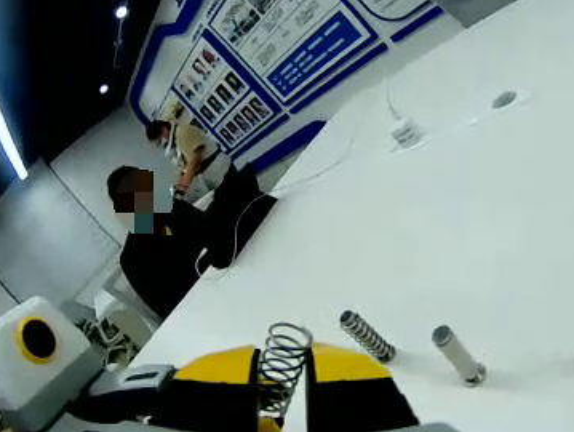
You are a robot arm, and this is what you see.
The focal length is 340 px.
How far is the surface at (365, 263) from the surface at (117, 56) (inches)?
Just about 183 inches.
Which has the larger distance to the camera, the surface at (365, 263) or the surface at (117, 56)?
I'd go with the surface at (117, 56).
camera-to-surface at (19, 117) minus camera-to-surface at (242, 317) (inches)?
The surface at (19, 117) is 99 inches farther back.
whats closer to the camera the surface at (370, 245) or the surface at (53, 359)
That's the surface at (53, 359).
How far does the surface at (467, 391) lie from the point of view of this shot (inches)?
7 inches, roughly.
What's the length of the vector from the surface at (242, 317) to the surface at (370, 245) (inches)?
Somewhere around 9 inches.
